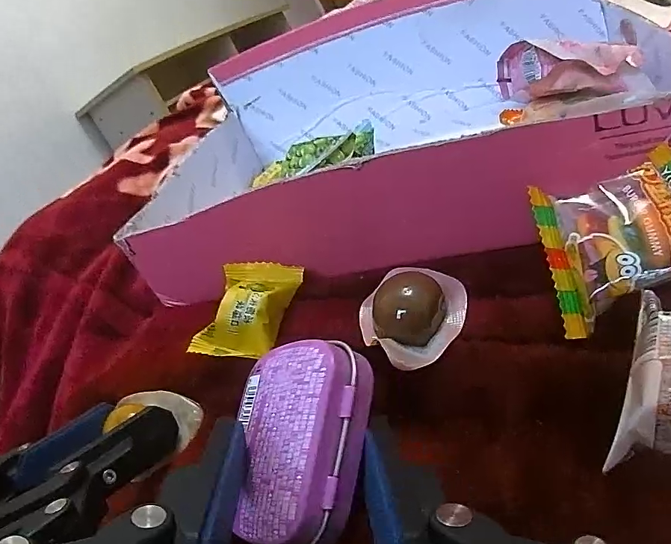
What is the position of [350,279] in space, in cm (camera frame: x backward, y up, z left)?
(-18.3, -0.3, -0.6)

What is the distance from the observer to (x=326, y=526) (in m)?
0.098

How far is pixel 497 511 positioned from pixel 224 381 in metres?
0.106

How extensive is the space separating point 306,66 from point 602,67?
192 millimetres

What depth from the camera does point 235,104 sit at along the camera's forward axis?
32.0cm

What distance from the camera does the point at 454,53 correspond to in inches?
10.53

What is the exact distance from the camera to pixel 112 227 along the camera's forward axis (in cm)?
38.8

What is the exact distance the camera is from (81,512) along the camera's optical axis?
3.81 inches

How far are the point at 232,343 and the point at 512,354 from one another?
96 mm

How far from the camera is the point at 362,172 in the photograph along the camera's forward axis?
0.504 feet

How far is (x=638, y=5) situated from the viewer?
38.0 centimetres

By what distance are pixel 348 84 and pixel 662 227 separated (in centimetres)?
23.7

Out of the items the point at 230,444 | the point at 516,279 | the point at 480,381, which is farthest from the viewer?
the point at 516,279

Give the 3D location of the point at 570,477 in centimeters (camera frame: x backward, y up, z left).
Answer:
(-9.4, -4.9, -5.9)

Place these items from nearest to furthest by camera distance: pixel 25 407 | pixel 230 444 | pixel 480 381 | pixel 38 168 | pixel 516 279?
pixel 230 444 < pixel 480 381 < pixel 516 279 < pixel 25 407 < pixel 38 168

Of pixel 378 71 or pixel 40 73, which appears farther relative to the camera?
pixel 40 73

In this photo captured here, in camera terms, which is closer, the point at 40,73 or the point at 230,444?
the point at 230,444

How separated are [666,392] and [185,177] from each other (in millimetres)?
264

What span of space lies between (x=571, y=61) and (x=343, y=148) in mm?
119

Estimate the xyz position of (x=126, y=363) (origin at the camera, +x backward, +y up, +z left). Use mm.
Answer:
(-203, -43, 101)

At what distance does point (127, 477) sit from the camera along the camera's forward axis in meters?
0.131

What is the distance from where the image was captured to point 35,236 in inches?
14.58
